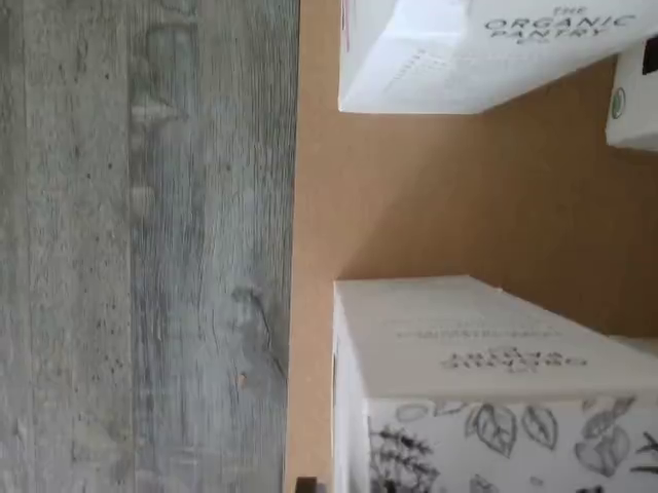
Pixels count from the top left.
I'd like the distance from the camera to pixel (366, 235). Report lengths in meters.

0.292 m.

Could you check which is nearer to the camera, pixel (113, 140) or the speckled carton at (494, 380)?

The speckled carton at (494, 380).

Please estimate how far the speckled carton at (494, 380) lies from pixel (393, 99). Report lengths in meters.

0.149 m.

Depth reading at pixel (300, 373), in meters?

0.299 m.

What distance separates pixel (228, 344) from the camera, in meters?

0.365 m.

How much more distant than pixel (393, 99) is pixel (217, 290), in meters?

0.120 m.

